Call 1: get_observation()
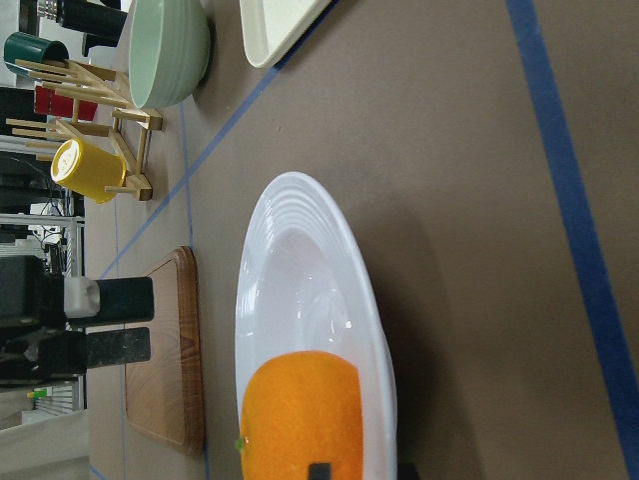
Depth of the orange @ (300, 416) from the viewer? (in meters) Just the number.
0.185
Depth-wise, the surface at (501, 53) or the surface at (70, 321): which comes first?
surface at (501, 53)
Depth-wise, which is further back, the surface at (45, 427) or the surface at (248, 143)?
surface at (45, 427)
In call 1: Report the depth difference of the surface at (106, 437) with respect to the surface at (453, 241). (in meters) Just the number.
0.686
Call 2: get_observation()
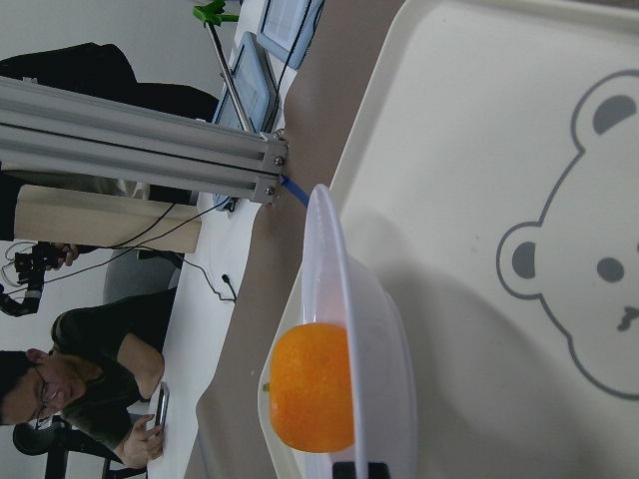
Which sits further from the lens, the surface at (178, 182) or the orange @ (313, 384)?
surface at (178, 182)
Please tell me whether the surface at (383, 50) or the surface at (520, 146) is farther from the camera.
surface at (383, 50)
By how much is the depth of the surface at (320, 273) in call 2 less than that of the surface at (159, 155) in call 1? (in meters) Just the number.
0.361
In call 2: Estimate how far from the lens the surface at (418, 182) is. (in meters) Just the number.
0.282
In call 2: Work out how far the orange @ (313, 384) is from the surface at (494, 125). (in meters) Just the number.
0.155
